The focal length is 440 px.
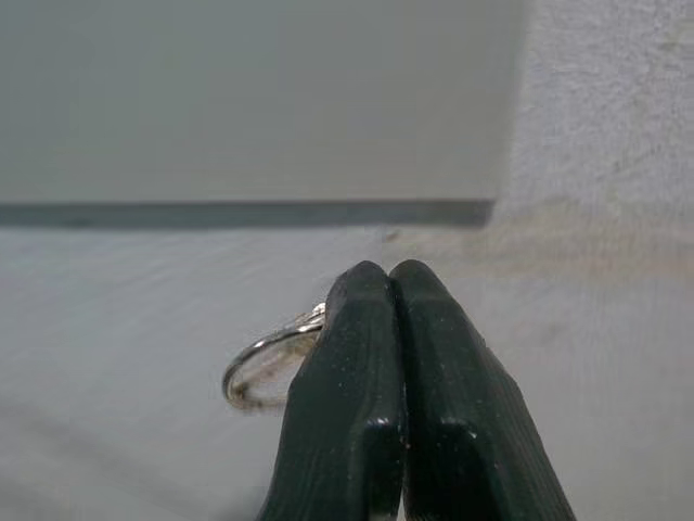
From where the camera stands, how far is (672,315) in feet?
0.533

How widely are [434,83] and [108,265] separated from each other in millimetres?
122

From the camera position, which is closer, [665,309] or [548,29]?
[548,29]

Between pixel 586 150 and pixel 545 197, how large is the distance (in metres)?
0.018

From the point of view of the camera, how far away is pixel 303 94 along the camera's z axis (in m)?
0.123

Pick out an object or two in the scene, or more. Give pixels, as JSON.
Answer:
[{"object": "key ring", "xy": [260, 365]}]

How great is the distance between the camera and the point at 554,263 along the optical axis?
0.152 meters

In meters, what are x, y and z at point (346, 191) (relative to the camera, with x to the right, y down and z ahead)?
(-0.001, -0.020, 0.137)

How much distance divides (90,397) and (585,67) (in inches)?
8.39

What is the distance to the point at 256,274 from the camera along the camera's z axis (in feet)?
0.500

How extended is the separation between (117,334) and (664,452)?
0.237 m

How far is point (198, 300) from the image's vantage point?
157 millimetres

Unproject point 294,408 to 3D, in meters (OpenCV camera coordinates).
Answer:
(-0.008, 0.022, 0.061)

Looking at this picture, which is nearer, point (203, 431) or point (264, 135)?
point (264, 135)

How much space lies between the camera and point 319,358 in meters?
0.066

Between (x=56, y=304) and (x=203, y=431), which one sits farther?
(x=203, y=431)

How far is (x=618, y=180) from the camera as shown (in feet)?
0.457

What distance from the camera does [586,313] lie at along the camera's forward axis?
0.161m
